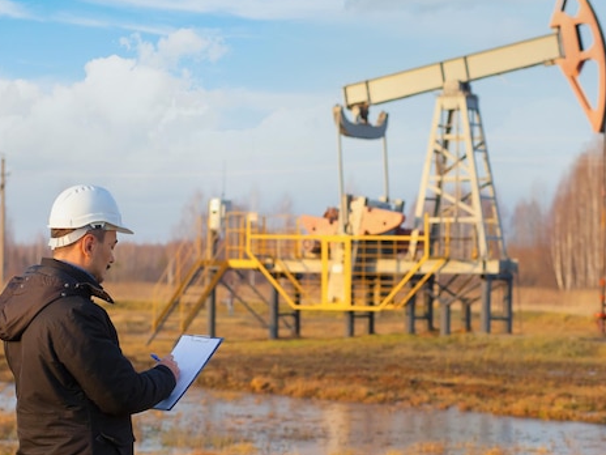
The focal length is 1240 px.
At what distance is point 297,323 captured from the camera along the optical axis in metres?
31.4

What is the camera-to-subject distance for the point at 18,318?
13.9 feet

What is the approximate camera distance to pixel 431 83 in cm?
2935

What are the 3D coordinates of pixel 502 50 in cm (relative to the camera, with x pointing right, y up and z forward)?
(449, 399, 2809)

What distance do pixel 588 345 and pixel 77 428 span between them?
74.7 ft

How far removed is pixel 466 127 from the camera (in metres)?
29.1

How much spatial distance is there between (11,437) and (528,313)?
32.2 meters

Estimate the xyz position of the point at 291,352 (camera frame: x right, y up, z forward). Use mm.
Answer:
(-241, -2712, 26971)

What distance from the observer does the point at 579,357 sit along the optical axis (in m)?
25.0

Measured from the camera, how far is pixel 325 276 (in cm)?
2932

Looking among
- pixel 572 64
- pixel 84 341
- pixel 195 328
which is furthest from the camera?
pixel 195 328

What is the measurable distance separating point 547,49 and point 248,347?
9.48 m

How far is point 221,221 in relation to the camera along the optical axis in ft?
100

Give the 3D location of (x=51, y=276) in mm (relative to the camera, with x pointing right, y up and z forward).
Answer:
(-862, -168, 4245)

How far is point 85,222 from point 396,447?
10089mm

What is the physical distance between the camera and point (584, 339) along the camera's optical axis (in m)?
27.0

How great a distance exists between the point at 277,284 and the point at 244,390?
31.0 feet

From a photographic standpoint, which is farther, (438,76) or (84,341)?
(438,76)

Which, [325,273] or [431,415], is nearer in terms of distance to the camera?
[431,415]

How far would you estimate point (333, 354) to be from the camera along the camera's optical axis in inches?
1030

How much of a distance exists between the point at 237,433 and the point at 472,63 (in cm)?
1570

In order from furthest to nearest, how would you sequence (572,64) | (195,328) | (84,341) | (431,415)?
1. (195,328)
2. (572,64)
3. (431,415)
4. (84,341)

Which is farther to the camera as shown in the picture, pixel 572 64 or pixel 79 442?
pixel 572 64
